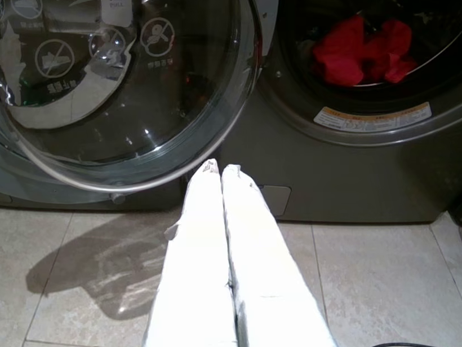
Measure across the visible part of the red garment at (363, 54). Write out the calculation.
Real span ≈ 13.7 cm
Edges: (361, 17), (366, 81)
Apparent span = √((366 − 361)² + (81 − 17)²) = 64 px
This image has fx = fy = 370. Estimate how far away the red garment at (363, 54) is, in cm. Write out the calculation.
Depth = focal length × real span / apparent span = 370 × 13.7 / 64 = 79.2 cm
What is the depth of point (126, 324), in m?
0.868
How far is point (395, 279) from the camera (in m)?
0.928
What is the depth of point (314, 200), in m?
0.966
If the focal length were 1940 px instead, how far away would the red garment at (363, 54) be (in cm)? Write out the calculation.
Depth = focal length × real span / apparent span = 1940 × 13.7 / 64 = 415.3 cm
